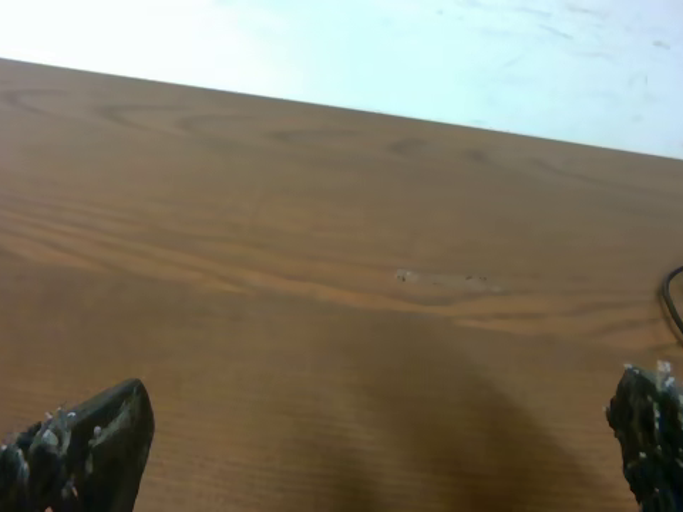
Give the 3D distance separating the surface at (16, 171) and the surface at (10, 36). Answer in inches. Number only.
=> 12.0
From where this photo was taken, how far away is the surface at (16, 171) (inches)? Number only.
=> 16.9
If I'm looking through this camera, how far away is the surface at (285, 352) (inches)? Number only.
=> 11.7
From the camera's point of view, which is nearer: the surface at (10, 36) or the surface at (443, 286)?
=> surface at (443, 286)
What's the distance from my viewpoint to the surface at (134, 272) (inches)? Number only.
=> 13.5
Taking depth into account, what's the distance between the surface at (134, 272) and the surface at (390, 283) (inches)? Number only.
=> 7.4
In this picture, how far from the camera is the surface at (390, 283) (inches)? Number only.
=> 13.9
